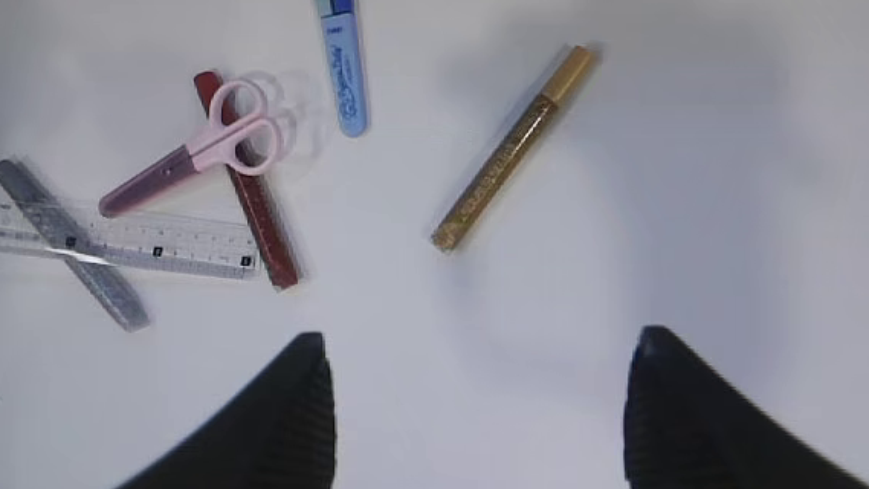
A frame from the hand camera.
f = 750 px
The gold pen is on the left or the right of the end effector?
right
Tell me the along-axis distance from the gripper's tips to the gold pen.
27.5 cm
